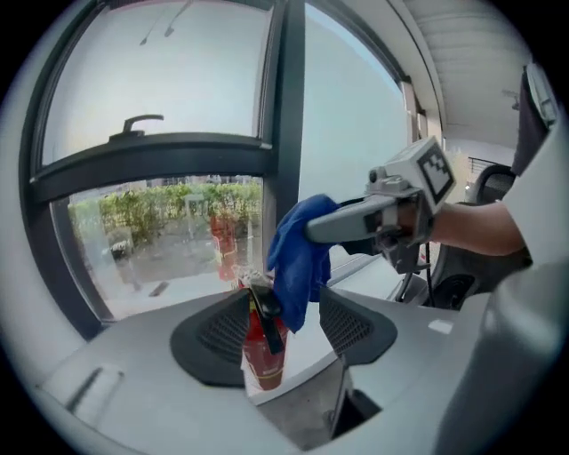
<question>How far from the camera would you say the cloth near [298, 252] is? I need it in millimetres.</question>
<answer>138</answer>
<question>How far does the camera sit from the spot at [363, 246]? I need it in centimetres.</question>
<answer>17.8</answer>
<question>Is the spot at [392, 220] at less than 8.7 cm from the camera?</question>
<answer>No.</answer>
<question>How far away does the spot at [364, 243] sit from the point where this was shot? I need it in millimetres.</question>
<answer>176</answer>
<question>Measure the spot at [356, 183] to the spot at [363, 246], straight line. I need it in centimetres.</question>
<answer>70.7</answer>
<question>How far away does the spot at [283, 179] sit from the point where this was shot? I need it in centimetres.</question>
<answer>36.9</answer>
